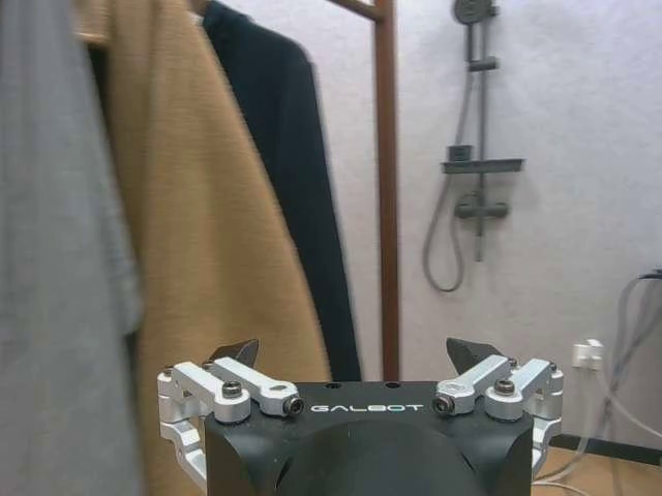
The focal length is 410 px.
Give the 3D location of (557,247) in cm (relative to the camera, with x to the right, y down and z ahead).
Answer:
(82.5, -2.4, 150.0)

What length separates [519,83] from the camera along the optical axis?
1466 mm

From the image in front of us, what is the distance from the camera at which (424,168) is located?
5.343 feet

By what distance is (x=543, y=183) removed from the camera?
1486 millimetres

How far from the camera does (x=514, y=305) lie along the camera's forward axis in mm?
1582

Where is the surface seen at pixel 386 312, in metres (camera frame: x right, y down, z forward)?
(0.121, 0.136, 0.945)

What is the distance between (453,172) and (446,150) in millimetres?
83

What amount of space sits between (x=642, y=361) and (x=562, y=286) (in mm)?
369

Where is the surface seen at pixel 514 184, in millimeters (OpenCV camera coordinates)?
(676, -260, 1521)

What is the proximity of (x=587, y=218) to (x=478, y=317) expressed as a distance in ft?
1.764

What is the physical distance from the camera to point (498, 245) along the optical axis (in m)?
1.572

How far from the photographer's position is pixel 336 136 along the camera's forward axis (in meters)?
1.737

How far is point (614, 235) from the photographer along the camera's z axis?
1429mm

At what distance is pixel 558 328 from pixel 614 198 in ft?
1.666

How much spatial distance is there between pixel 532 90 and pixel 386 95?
873mm

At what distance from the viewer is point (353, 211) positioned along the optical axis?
69.33 inches

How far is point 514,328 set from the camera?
1.594 metres

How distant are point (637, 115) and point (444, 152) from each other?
63.6 centimetres
